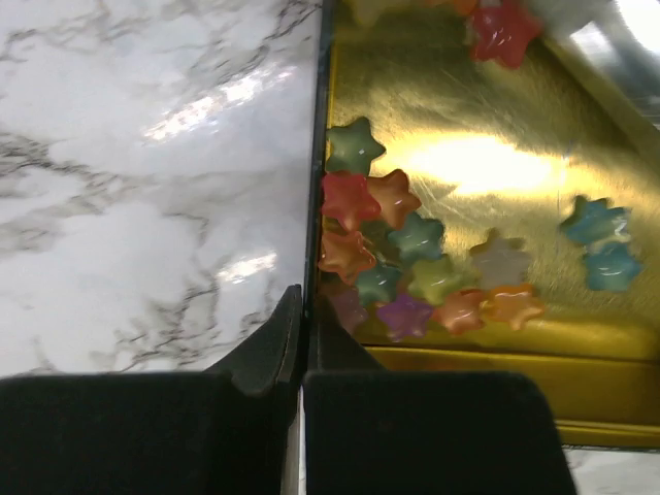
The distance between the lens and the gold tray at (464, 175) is 14 cm.
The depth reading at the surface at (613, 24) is 12 cm.
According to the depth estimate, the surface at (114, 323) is 18 cm from the camera.
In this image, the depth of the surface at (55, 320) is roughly 18 cm.
